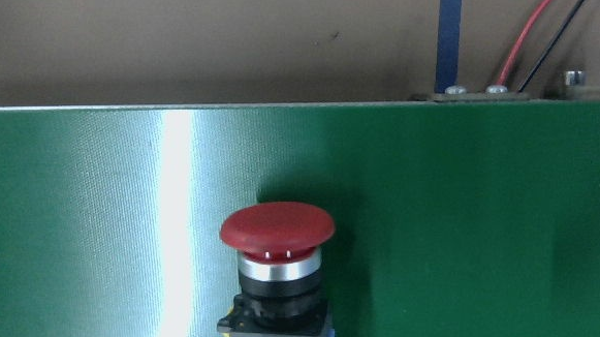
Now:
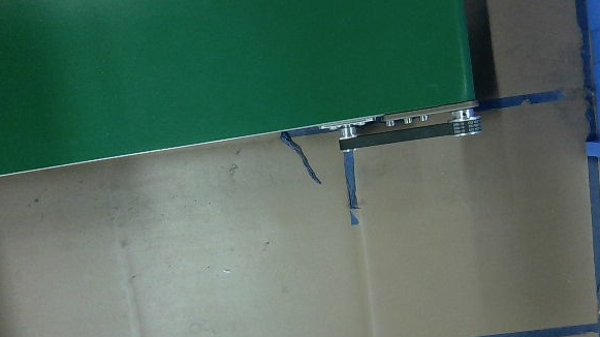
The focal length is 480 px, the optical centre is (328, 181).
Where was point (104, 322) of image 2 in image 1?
out of view
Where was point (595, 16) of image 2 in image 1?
out of view
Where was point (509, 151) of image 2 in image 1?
out of view
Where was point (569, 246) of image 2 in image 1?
out of view
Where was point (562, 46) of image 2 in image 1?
out of view
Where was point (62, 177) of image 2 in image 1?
out of view
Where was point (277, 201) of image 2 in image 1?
out of view
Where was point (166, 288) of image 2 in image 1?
out of view
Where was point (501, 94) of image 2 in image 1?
out of view
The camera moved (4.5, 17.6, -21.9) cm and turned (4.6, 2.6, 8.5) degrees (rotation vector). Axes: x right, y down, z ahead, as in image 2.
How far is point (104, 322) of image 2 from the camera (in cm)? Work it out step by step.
In image 1: out of view, so can't triangulate
Depth by eye ≈ 51.4 cm
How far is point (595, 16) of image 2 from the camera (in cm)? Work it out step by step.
In image 1: out of view, so can't triangulate
Depth by eye ≈ 43.7 cm
